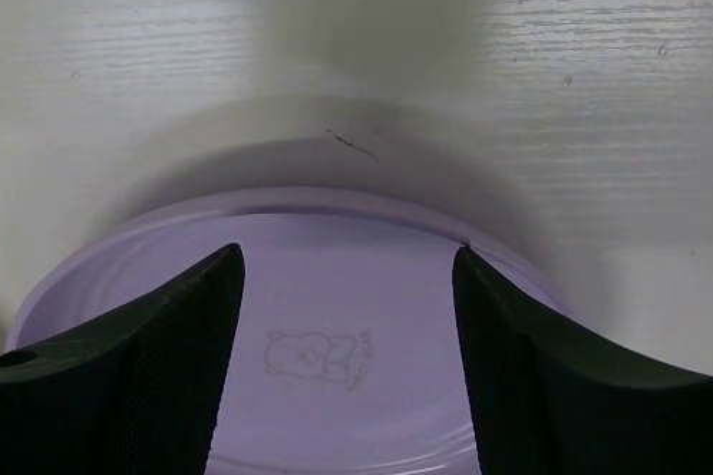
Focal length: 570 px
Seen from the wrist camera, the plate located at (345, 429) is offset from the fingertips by 0.2 in left.
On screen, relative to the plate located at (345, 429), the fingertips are higher.
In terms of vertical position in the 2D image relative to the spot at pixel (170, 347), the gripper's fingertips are further up.
